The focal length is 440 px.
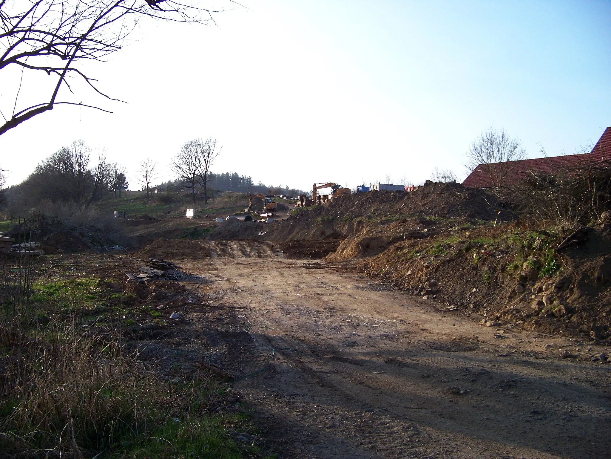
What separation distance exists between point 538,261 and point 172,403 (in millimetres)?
7571

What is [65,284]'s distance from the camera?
11.3m

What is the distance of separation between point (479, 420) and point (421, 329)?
360 cm

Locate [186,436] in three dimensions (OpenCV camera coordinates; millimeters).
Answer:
(-950, 1645, 3506)

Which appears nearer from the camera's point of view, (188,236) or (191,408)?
(191,408)

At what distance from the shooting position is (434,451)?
12.6 ft

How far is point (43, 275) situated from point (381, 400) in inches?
474

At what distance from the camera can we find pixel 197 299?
11.0 meters

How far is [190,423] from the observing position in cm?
373

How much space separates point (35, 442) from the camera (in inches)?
129

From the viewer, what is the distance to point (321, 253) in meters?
23.6

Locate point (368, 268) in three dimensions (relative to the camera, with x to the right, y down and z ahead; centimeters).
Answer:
(225, 140, 1565)

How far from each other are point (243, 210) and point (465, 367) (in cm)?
5310

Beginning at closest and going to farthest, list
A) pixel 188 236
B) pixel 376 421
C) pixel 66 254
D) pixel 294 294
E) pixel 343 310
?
pixel 376 421 < pixel 343 310 < pixel 294 294 < pixel 66 254 < pixel 188 236

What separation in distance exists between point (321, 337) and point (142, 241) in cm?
3428

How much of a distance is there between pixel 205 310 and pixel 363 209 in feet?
69.0

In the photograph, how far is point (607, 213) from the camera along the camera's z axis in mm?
8547

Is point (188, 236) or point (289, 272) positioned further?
point (188, 236)

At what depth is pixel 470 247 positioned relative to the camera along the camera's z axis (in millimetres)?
11391

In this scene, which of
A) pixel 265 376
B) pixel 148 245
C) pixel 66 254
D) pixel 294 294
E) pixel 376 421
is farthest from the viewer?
pixel 148 245

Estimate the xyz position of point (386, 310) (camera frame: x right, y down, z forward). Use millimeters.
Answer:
(1772, 1772, 9656)

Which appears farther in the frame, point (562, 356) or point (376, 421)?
point (562, 356)

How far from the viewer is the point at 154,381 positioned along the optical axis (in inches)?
183
